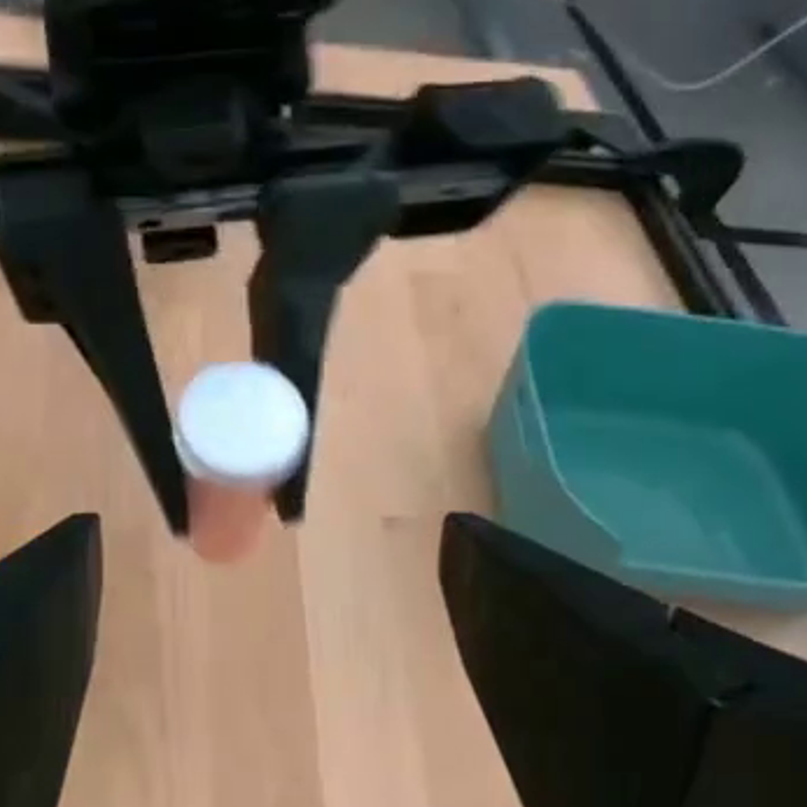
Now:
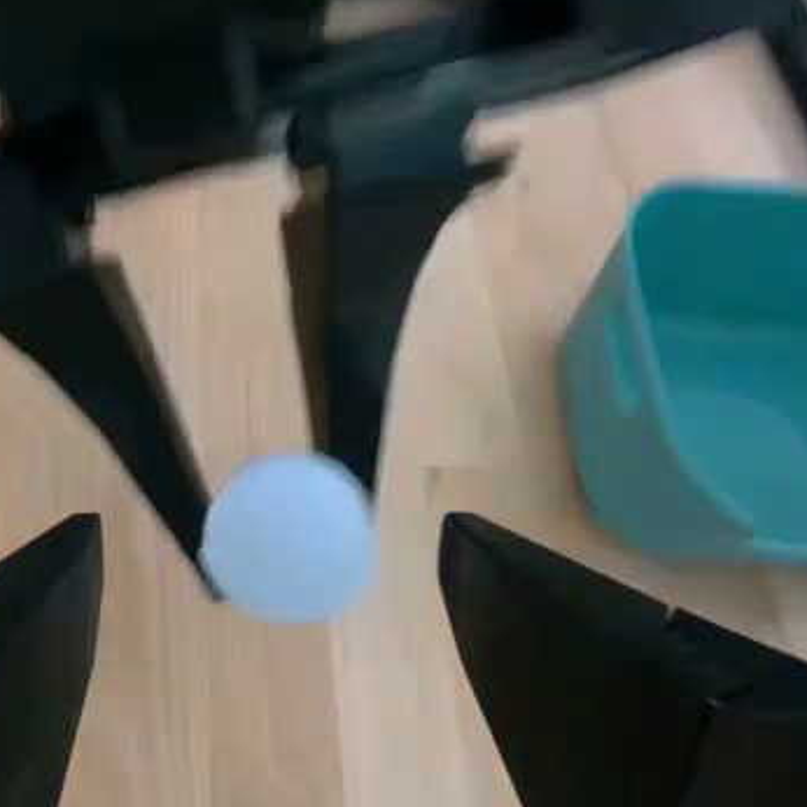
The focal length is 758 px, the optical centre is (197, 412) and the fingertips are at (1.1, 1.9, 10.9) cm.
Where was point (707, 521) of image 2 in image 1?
[593, 539]
